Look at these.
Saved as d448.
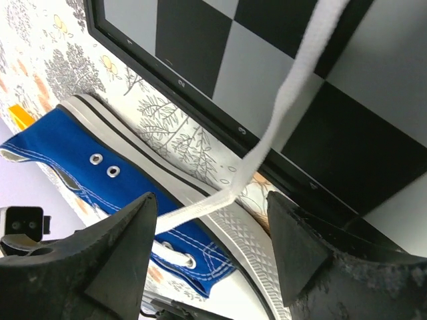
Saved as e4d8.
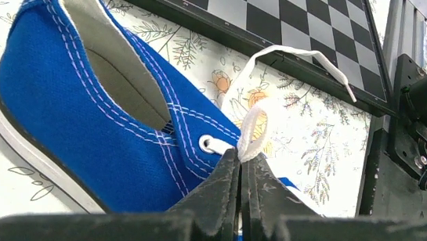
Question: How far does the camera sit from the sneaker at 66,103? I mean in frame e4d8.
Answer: about 5.7 inches

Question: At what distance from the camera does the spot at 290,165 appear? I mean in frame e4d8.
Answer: about 10.2 inches

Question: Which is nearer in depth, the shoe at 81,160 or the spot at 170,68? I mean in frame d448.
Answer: the spot at 170,68

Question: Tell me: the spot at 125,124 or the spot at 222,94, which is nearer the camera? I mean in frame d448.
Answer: the spot at 222,94

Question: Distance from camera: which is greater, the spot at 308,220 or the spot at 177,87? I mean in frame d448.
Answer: the spot at 177,87

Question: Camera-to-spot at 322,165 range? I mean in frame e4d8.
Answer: about 10.9 inches

